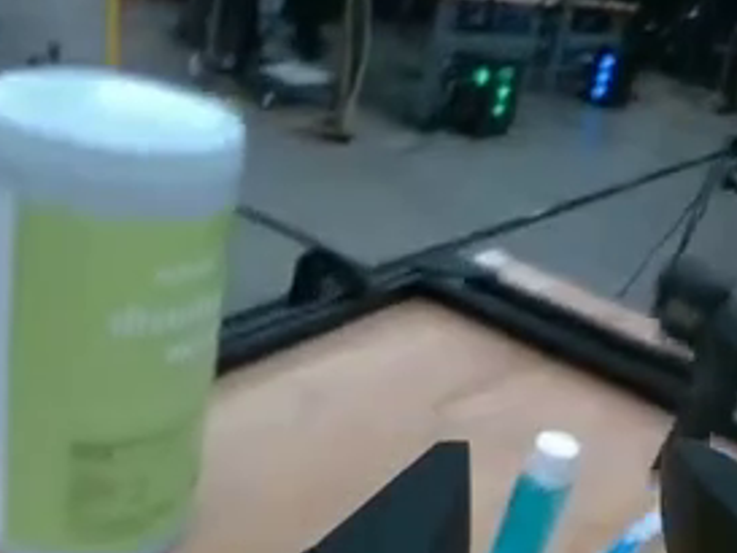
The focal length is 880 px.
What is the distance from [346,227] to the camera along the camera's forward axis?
3.437 m

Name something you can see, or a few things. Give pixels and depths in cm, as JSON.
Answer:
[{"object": "cup", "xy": [525, 524], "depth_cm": 44.5}]

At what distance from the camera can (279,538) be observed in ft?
1.563

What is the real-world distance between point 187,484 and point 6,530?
8.1 cm

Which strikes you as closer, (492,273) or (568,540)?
(568,540)

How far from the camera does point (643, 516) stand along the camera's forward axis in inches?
21.48

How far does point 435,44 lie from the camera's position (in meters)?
4.987

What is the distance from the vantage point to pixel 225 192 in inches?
15.00

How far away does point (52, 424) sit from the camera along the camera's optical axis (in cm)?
38.9

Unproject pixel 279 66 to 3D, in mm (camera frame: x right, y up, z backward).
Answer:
(-473, 1160, -4999)

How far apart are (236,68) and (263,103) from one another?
0.951ft

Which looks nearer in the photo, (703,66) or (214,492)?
(214,492)

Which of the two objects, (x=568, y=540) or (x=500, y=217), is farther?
(x=500, y=217)

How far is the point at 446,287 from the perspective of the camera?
0.794m

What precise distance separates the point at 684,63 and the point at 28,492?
226.78 inches

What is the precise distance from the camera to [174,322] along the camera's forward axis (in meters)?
0.382

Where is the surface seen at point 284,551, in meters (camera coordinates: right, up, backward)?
(-0.043, -0.146, -0.465)

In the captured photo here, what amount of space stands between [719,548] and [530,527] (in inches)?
15.01
